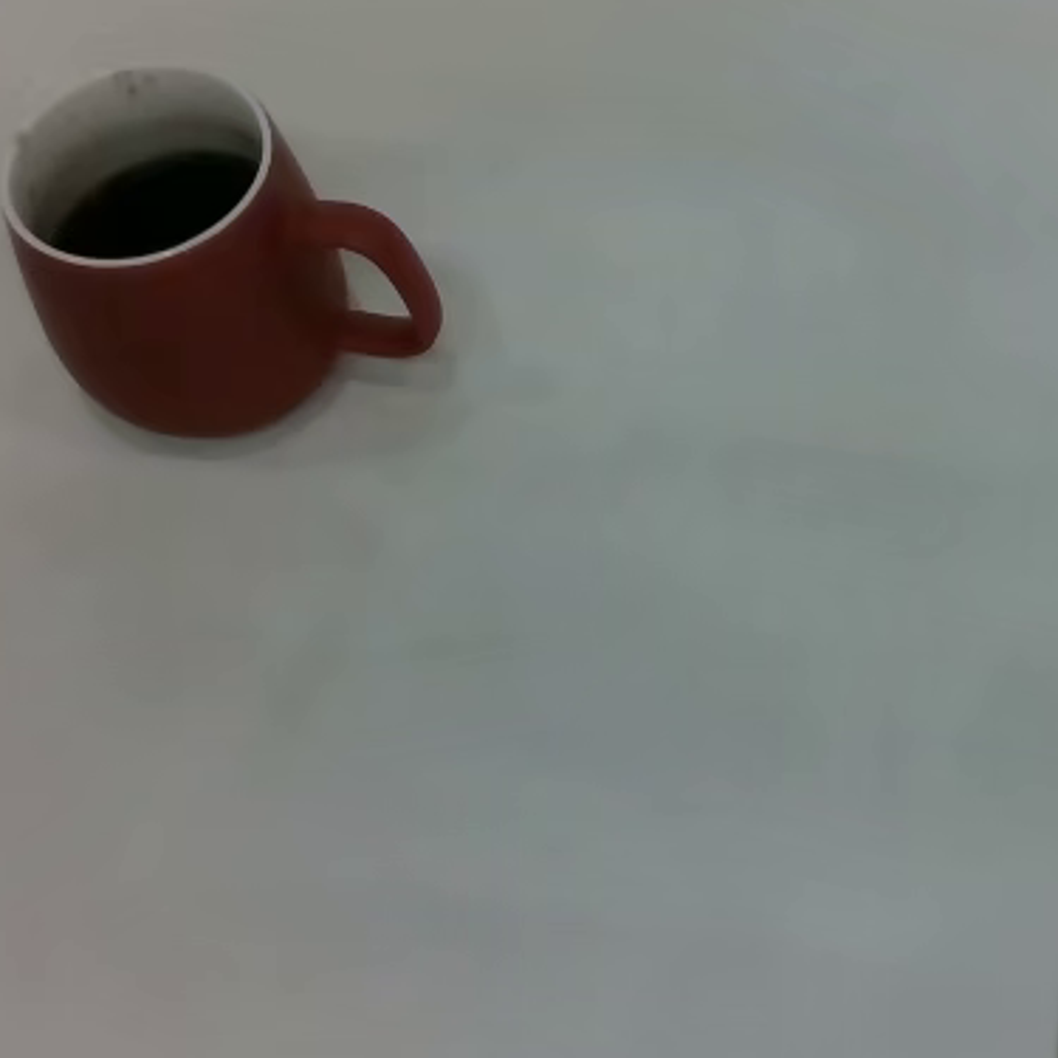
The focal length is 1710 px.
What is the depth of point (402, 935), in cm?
49.6
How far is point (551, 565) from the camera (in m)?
0.56
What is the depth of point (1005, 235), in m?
0.62
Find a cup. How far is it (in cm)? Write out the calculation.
Location: (187, 258)
Edge pixels: (129, 71), (288, 414)
Apparent size = sqrt((288 - 129)^2 + (414 - 71)^2) = 378 px
Physical size ≈ 11.7 cm
Depth = focal length * physical size / apparent size = 1710 * 11.7 / 378 = 52.9 cm
